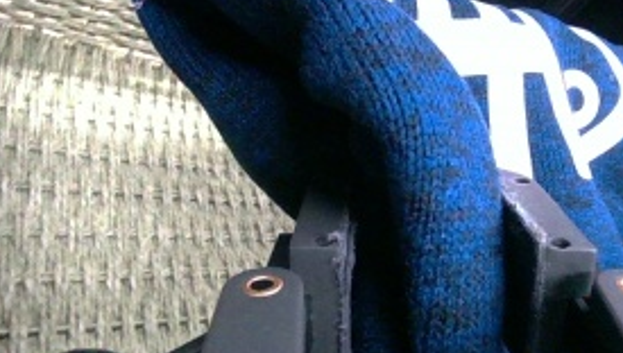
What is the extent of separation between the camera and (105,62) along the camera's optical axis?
34.3 centimetres

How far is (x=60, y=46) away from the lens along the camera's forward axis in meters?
0.332

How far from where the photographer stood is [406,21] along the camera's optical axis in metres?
0.085

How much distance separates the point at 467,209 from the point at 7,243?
240mm

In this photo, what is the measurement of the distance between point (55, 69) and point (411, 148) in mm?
301

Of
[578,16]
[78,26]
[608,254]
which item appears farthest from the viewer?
[578,16]

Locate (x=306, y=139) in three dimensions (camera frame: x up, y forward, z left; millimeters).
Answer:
(8, 104, 1)

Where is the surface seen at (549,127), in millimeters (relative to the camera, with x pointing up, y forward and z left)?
(14, 136, -69)

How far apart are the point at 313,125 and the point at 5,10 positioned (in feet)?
0.942

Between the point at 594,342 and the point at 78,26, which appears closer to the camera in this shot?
the point at 594,342

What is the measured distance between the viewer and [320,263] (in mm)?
77

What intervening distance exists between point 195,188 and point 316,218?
242 millimetres

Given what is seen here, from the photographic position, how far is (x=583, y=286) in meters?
0.069

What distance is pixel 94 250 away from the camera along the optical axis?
26.5cm

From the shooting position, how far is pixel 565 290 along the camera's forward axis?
70 millimetres

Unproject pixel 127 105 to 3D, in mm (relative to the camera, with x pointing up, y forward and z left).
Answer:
(45, 330, 115)

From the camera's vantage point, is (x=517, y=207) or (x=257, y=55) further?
(x=257, y=55)

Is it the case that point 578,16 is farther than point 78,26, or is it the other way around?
point 578,16

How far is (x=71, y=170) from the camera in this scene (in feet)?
0.931

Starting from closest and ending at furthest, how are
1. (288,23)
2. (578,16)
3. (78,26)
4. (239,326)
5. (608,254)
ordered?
(239,326) → (288,23) → (608,254) → (78,26) → (578,16)

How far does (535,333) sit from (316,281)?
1.40 inches

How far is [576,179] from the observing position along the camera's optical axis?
132mm

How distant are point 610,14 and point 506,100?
172.8cm
